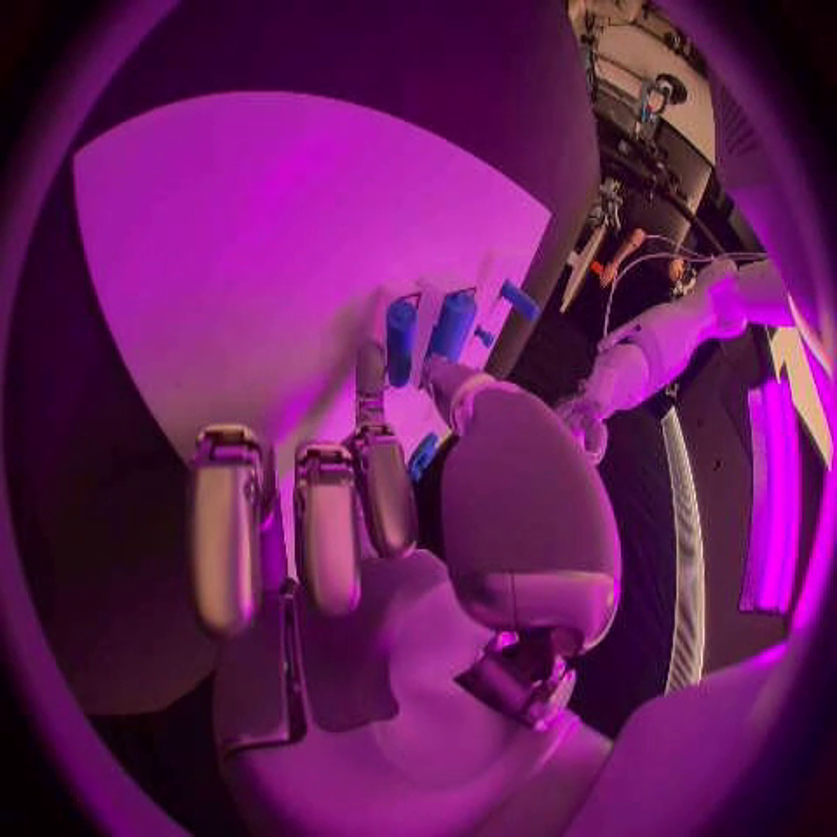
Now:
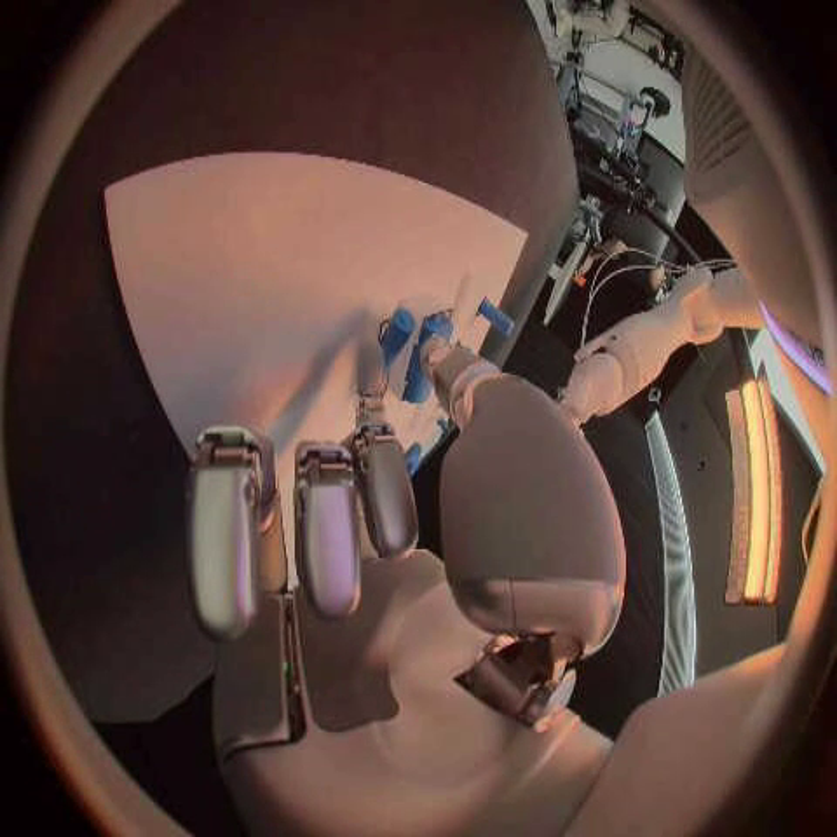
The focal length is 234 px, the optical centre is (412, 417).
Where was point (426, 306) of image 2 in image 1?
[448, 283]
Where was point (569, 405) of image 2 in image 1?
[592, 398]
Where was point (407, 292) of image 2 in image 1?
[425, 271]
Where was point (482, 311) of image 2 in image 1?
[504, 293]
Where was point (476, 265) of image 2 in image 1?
[500, 243]
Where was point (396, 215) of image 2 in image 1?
[414, 175]
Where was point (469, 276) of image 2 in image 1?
[492, 254]
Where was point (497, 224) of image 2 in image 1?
[522, 198]
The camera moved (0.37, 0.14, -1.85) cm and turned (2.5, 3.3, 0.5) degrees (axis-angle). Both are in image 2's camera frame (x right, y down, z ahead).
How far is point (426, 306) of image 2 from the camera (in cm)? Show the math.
Same point in image 1: (448, 283)
Lens distortion: too large to triangulate
Depth by eye ≈ 18.2 cm
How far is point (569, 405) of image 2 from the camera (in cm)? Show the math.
Same point in image 1: (592, 398)
Lens distortion: too large to triangulate
Depth by eye ≈ 36.3 cm
